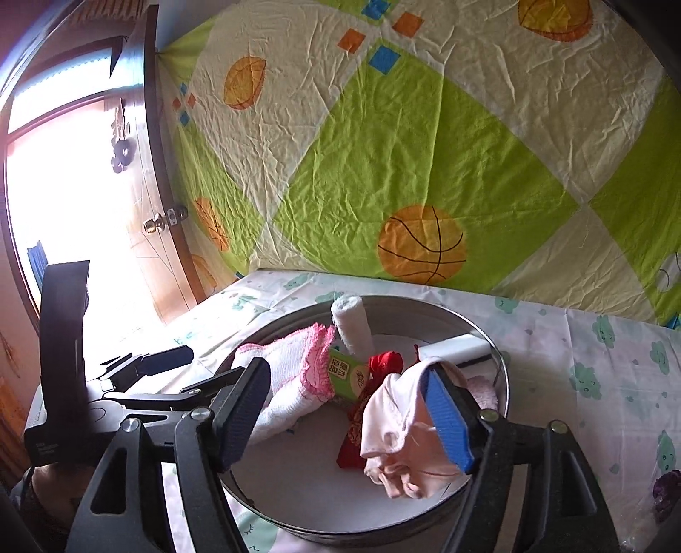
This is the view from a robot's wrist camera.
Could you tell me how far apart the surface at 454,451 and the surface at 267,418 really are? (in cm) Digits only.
15.5

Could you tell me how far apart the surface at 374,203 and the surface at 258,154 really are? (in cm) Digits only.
26.4

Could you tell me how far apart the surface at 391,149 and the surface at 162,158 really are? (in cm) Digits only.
72.6

